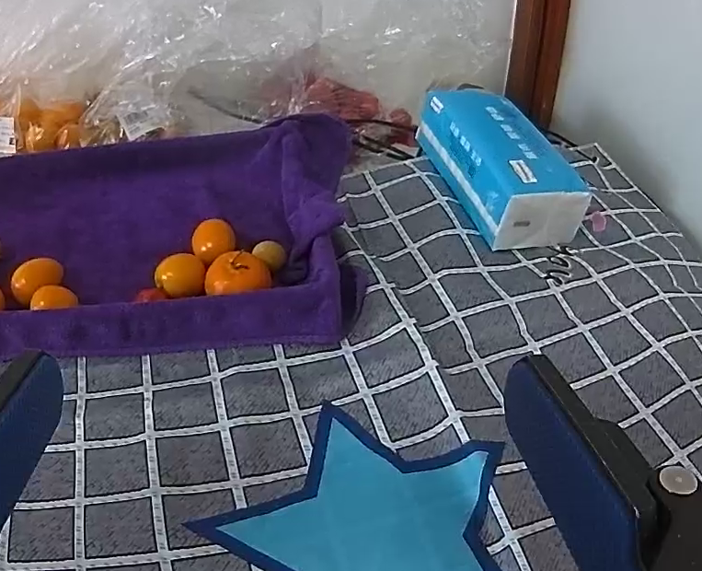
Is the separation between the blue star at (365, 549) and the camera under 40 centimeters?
yep
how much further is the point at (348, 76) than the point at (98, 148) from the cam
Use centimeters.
11.5
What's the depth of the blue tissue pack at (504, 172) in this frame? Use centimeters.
40.6
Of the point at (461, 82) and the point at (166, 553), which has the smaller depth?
point at (166, 553)
